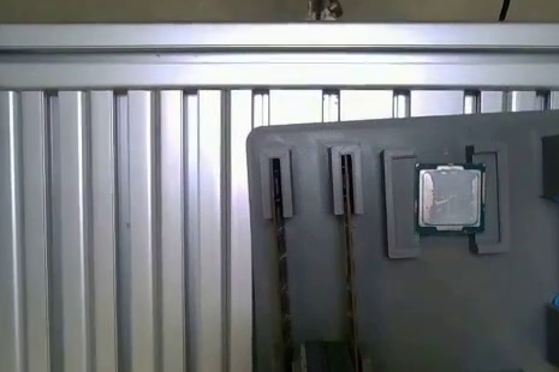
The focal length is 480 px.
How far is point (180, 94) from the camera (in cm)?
26.7
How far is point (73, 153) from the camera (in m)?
0.27
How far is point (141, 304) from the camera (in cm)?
27.2
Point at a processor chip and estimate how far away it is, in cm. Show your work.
Pixel: (450, 190)
Opposite edges: (416, 198), (483, 198)
Apparent size = 483 - 416 = 67 px
Physical size: about 3.5 cm
Distance = focal length * physical size / apparent size = 480 * 3.5 / 67 = 25.1 cm
